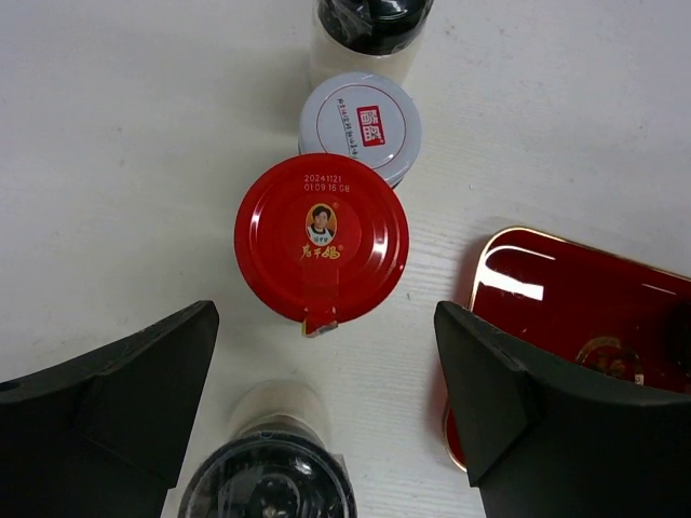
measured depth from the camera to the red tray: 0.304 metres.
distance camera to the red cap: 0.156 metres.
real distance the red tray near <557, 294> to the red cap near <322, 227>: 0.225 metres.
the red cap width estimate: 0.064 metres.
